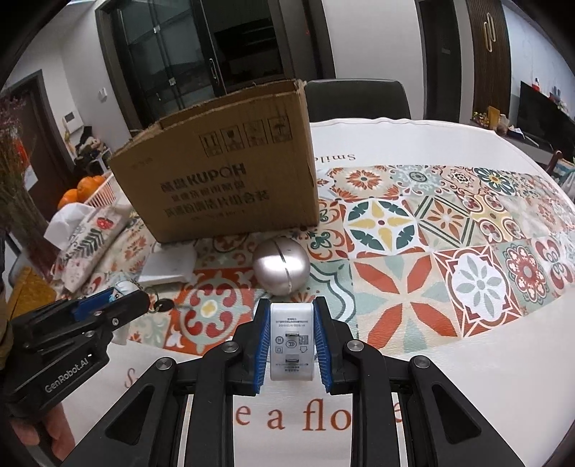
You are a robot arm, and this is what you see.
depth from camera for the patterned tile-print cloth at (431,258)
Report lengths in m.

0.192 m

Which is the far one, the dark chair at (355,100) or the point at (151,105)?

The point at (151,105)

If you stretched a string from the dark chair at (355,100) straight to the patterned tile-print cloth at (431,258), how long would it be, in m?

0.662 m

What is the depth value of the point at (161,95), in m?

1.140 m

